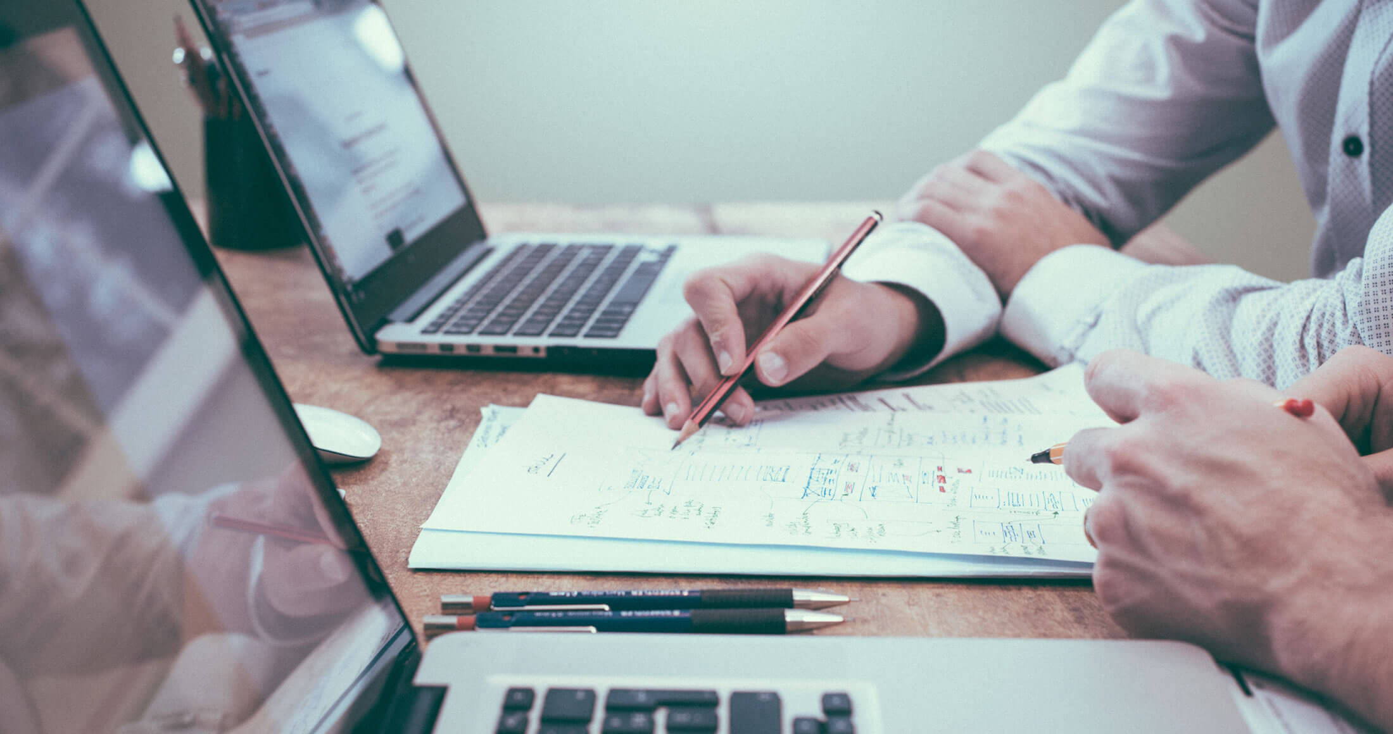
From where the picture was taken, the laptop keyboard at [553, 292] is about 55 centimetres away.
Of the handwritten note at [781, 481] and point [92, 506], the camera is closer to point [92, 506].
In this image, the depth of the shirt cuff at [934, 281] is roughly 49 centimetres.
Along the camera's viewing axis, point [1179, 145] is 63 centimetres out.
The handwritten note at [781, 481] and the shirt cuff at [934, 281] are 18 centimetres apart.
